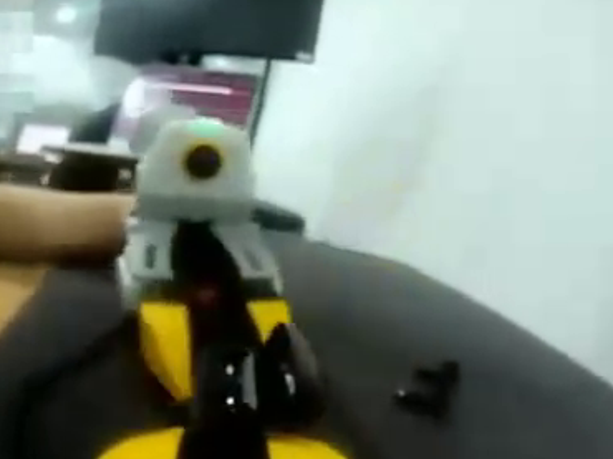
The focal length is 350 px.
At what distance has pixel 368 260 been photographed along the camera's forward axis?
75.6 cm

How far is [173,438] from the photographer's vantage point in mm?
82

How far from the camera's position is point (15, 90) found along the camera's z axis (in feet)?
6.212

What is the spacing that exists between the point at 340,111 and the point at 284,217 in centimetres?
50.2

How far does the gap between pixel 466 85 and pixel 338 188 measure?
2.161 feet

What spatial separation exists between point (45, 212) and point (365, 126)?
42.86 inches

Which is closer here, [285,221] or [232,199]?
[232,199]

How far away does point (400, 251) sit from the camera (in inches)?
36.87

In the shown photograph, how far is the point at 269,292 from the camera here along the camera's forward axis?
187 mm

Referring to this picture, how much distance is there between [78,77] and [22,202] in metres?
2.688

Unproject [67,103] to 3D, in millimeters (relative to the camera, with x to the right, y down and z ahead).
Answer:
(-1759, -1055, 2126)

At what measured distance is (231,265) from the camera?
0.198 meters

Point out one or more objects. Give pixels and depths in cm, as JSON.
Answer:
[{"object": "small dark charging case", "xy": [426, 390], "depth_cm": 21.3}]

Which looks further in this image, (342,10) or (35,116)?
(35,116)

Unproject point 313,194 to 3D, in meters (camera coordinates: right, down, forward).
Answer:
(0.034, -0.148, 1.493)

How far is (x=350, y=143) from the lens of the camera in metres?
1.268

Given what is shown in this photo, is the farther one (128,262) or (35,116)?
(35,116)

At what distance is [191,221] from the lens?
22.0cm
